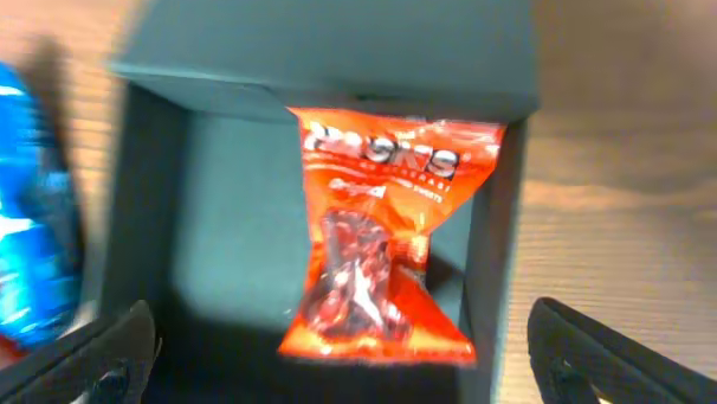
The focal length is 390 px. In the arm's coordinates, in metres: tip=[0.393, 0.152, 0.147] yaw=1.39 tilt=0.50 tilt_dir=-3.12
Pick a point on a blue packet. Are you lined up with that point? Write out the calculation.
Blue packet: pixel (21, 213)
Going straight down, the gripper lands at: (358, 268)
Error right in the image: about -0.211 m
Error up in the image: about 0.027 m
Image right, in the arm's axes = (cos(yaw), sin(yaw)) = (cos(1.39), sin(1.39)) = (0.180, 0.984)
Image up, in the arm's axes = (-sin(yaw), cos(yaw)) = (-0.984, 0.180)
Move = error right * image right + error up * image up = -0.211 * (0.180, 0.984) + 0.027 * (-0.984, 0.180) = (-0.065, -0.203) m
Target = tip + move = (0.393, 0.152) + (-0.065, -0.203) = (0.328, -0.051) m
Distance to move = sqrt((-0.065)^2 + (-0.203)^2) = 0.213 m
Lined up (within 0.02 m)? 0.213 >= 0.02, so no
